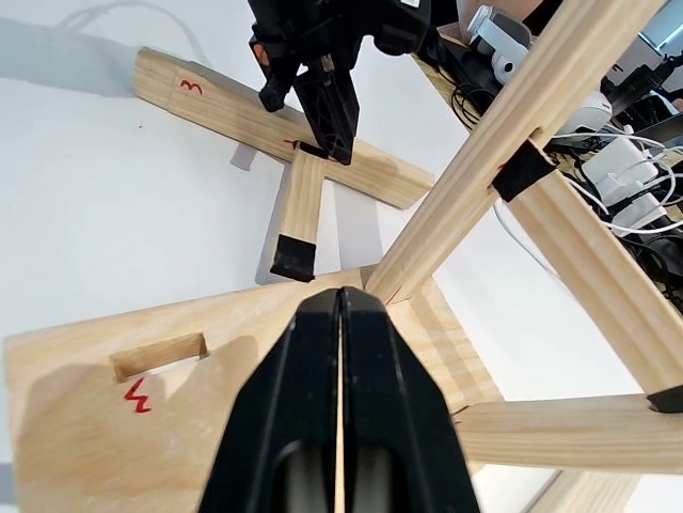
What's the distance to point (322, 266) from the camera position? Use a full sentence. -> As far as I can tell, point (322, 266) is 0.231 m from the camera.
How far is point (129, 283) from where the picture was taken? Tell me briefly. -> Point (129, 283) lies at roughly 0.169 m from the camera.
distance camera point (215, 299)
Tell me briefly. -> The range from the camera to point (215, 299) is 0.163 m.
